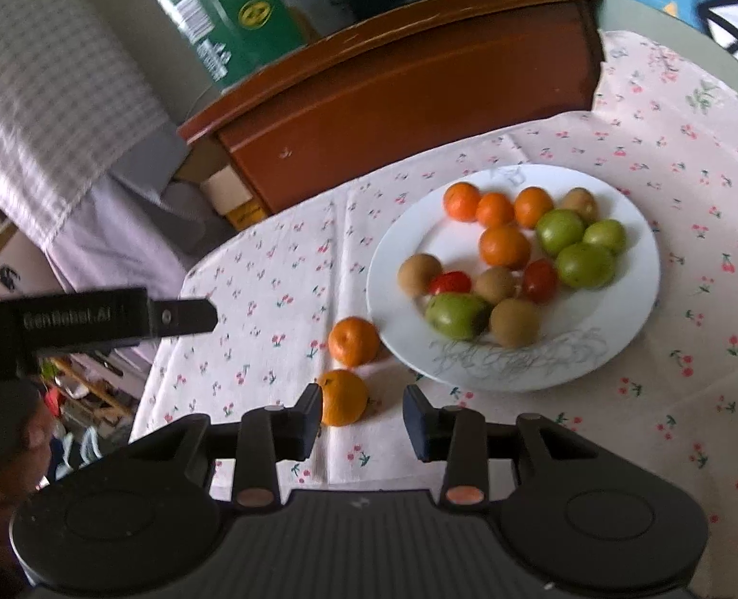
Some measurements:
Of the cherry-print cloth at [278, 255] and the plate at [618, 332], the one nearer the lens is the plate.
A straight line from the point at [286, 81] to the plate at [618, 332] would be 13 inches long.
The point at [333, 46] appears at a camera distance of 11 inches.
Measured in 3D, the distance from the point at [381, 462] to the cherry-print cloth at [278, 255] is 10 inches.
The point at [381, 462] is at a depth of 7 inches.
